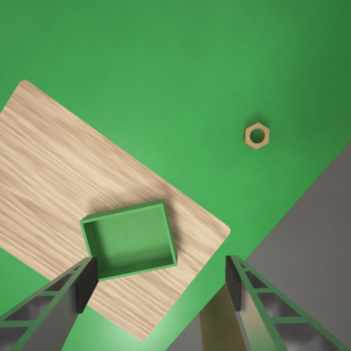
Operator: the depth at the spot at pixel (327,274)?
Robot: ~125.4 centimetres
Operator: What's the distance from my viewpoint to the spot at pixel (23,124)?
Robot: ~38.2 centimetres
Operator: How far away from the viewer does the nut @ (263,135) sit?
Robot: ~36.4 centimetres
Operator: Need to know if the spot at pixel (320,276) is further from the camera than the tray @ (130,240). True or false?
Robot: true
Operator: Okay, the spot at pixel (29,109) versus the spot at pixel (331,273): which one's closer to the camera?
Robot: the spot at pixel (29,109)
Operator: How much distance separates the camera from the spot at pixel (283,209)?
Robot: ~38.9 centimetres
Operator: Camera distance of the spot at pixel (162,24)?
Robot: ~35.9 centimetres
